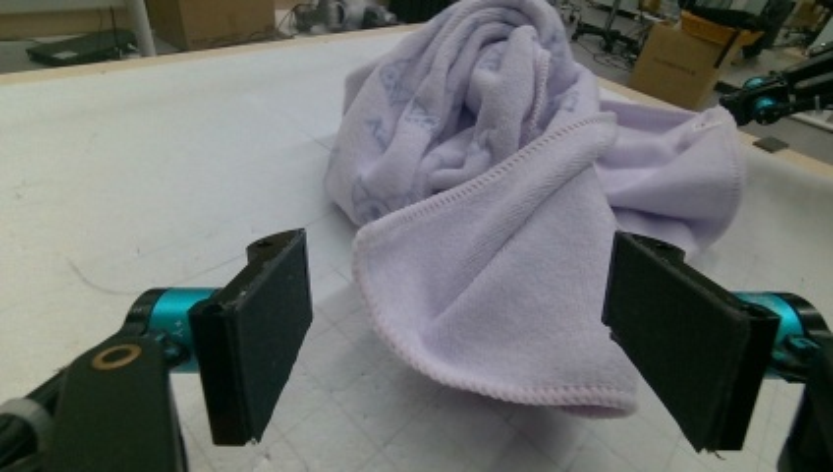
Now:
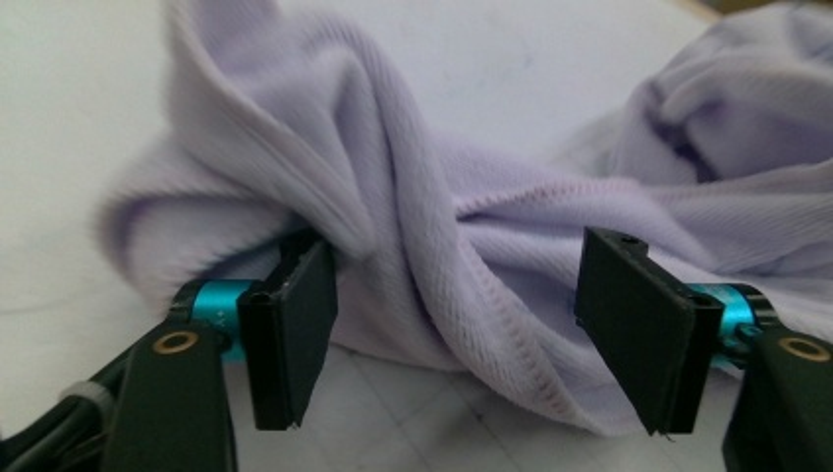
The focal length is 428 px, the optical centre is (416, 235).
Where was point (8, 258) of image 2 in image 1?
[130, 265]
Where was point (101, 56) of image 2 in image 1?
[160, 143]
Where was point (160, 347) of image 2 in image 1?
on the gripper
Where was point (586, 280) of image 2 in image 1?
on the gripper
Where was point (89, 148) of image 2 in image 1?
[166, 198]
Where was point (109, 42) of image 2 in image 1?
[163, 134]
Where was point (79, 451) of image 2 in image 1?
on the gripper
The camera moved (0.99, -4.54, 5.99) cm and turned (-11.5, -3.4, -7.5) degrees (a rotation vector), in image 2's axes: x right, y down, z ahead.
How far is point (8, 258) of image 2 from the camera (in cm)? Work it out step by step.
In image 1: (130, 265)
Lens distortion: small
With the camera's turn undone = (130, 265) rotated by (11.5, 3.4, 7.5) degrees = (166, 144)
Shift in x = 166 − 8 = 158 px
Pixels from centre = 166 − 416 = -250 px
Depth = (focal length × move right − pixels from centre × move ahead) ÷ shift = (428 × 0.99 − (-250) × 5.99) ÷ 158 = (423.72 − (-1497.5)) ÷ 158 = 1921.22 ÷ 158 = 12.2 cm
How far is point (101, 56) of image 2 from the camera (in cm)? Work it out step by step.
In image 1: (160, 143)
Lens distortion: small
With the camera's turn undone = (160, 143) rotated by (11.5, 3.4, 7.5) degrees = (196, 19)
Shift in x = 196 − 101 = 95 px
Pixels from centre = 196 − 416 = -220 px
Depth = (focal length × move right − pixels from centre × move ahead) ÷ shift = (428 × 0.99 − (-220) × 5.99) ÷ 95 = (423.72 − (-1317.8)) ÷ 95 = 1741.52 ÷ 95 = 18.3 cm
